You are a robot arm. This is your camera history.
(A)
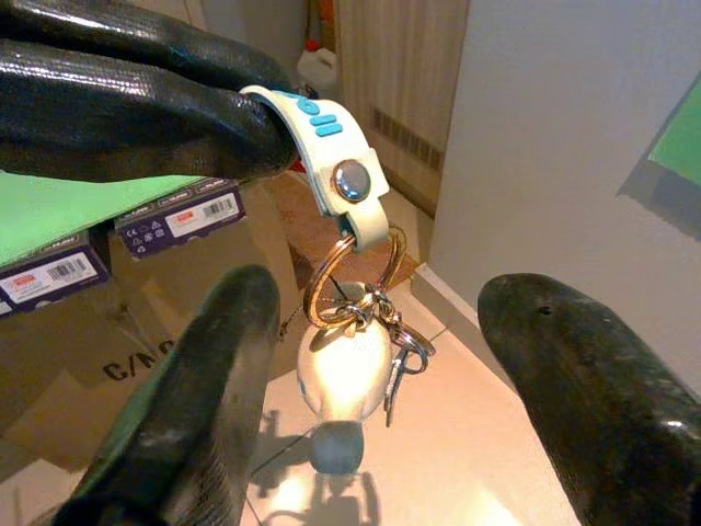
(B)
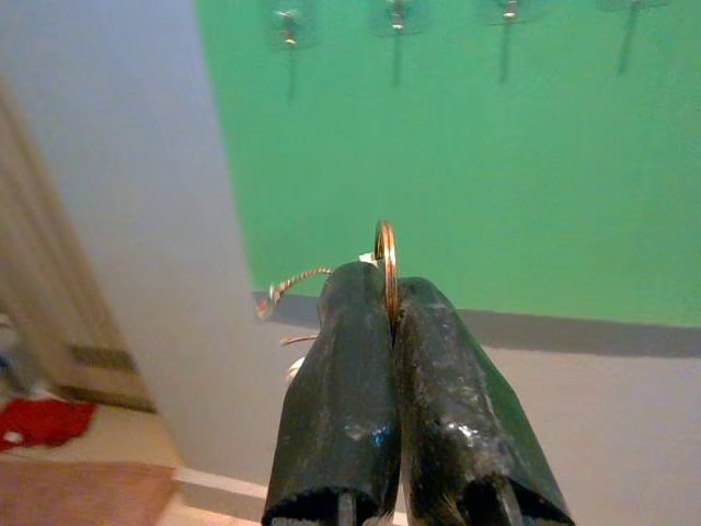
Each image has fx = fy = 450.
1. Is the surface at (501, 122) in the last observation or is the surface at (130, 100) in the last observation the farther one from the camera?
The surface at (130, 100) in the last observation
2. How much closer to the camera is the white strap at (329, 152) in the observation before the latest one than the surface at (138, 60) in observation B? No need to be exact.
381 mm
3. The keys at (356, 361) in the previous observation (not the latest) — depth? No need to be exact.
120 mm
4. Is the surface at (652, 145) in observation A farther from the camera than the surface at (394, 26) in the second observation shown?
Yes
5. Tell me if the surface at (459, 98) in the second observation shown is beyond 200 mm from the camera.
Yes
